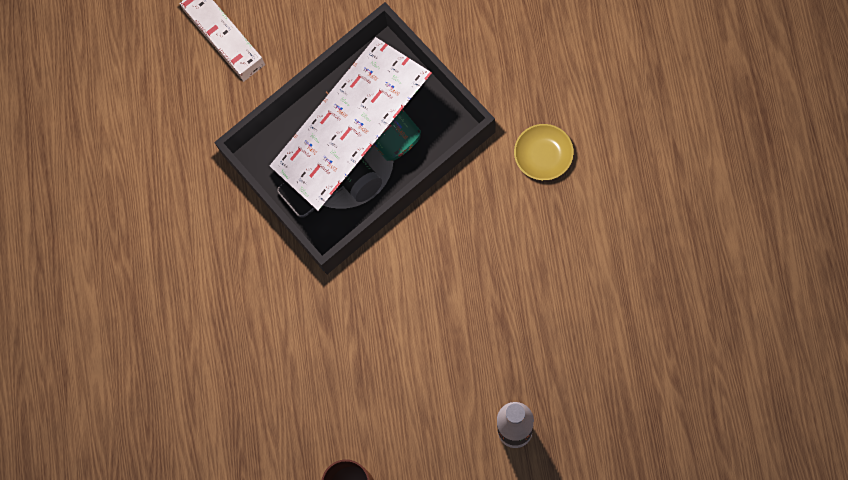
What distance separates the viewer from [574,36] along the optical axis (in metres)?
2.58

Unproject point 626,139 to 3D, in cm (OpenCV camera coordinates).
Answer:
(36.4, -18.1, 252.5)

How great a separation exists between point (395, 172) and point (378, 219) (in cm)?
12.2

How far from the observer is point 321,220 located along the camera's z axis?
2.52 metres

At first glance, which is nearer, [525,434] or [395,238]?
[525,434]

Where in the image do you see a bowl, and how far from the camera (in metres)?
(543, 152), 2.524 metres

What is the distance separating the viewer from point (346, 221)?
2.52 meters

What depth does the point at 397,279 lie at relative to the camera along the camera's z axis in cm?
248.6

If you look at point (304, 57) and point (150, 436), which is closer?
point (150, 436)

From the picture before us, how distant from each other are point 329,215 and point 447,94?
310mm

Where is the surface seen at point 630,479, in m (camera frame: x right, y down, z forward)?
(0.350, 0.405, 2.375)

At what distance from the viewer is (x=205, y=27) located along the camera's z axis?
258.8 centimetres

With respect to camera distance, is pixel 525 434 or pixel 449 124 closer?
pixel 525 434

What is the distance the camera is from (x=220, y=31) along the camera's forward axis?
2584 mm

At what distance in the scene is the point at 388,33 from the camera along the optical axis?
2601 millimetres

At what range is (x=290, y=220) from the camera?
244.7cm

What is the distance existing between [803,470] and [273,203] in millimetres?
1013

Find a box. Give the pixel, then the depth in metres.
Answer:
(224, 36), 2.581 metres

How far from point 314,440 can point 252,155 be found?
532mm
